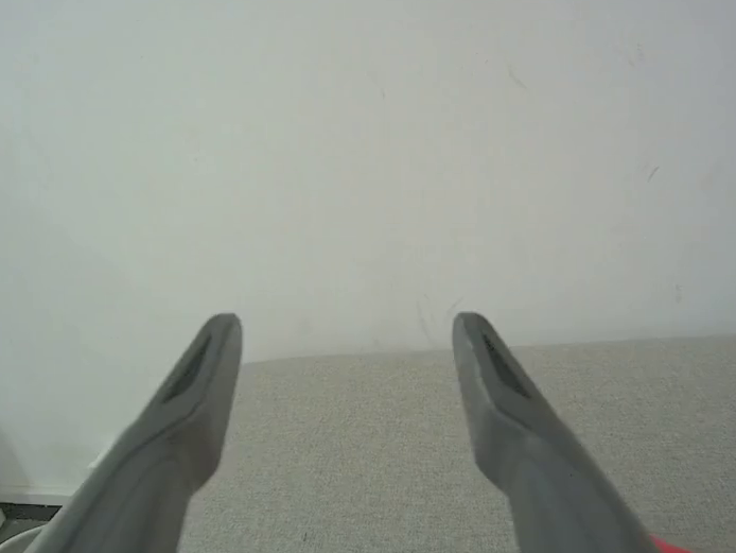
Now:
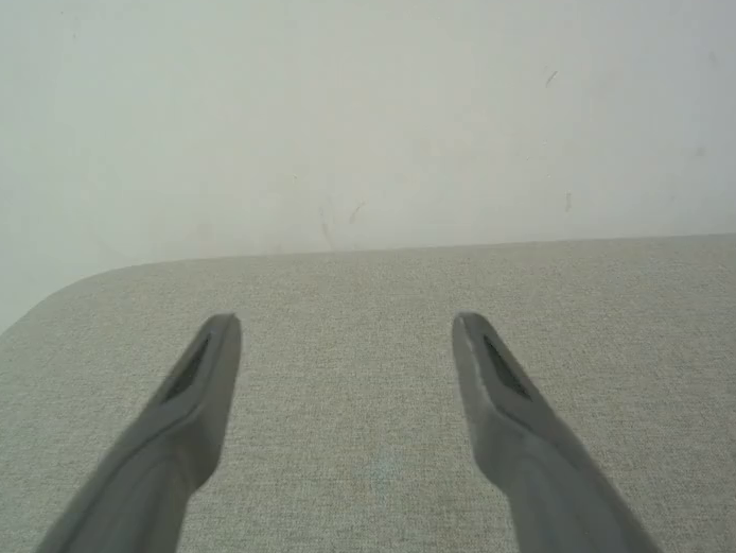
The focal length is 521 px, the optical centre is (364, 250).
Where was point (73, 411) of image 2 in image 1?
[199, 526]
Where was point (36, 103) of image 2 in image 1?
[161, 215]
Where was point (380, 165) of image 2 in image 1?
[477, 263]
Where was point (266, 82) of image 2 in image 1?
[366, 190]
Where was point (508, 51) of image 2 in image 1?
[605, 151]
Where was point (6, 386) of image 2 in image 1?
hidden
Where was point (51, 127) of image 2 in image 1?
[172, 236]
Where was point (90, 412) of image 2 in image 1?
[215, 528]
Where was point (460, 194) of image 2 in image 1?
[560, 290]
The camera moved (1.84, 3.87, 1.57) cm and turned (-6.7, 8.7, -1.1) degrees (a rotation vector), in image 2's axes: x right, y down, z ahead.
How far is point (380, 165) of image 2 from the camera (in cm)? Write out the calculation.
In image 1: (477, 263)
Lens distortion: small
Corrected for the turn = (477, 263) rotated by (6.7, -8.7, 1.1) degrees = (397, 204)
Shift in y = 204 − 165 = 39 px
Pixels from centre = 204 − 250 = -46 px
Depth = (focal length × move down − pixels from centre × move ahead) ÷ shift = (521 × 3.87 − (-46) × 1.57) ÷ 39 = (2016.27 − (-72.22)) ÷ 39 = 2088.49 ÷ 39 = 53.6 cm
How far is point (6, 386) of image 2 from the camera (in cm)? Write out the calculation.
In image 1: hidden, so can't triangulate
Depth by eye ≈ 34.6 cm
